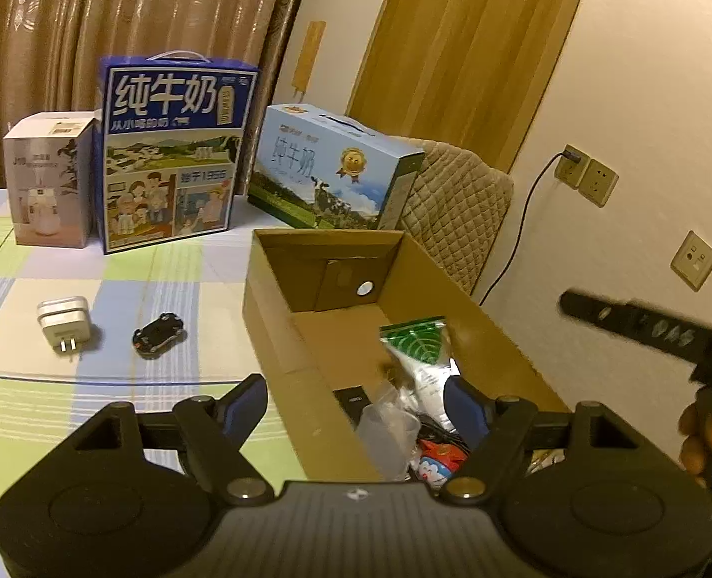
From the lens, the white plug at pixel (64,323) is about 30 cm away.
From the lens, the point at (309,180) is about 62 cm away.
From the lens, the green-topped silver pouch at pixel (425,353) is about 39 cm away.
From the lens, the point at (507,70) is about 73 cm away.
From the lens, the point at (648,206) is about 59 cm away.
From the lens, the point at (628,139) is about 61 cm away.
The estimated depth of the point at (58,396) from the camera is 28 cm.
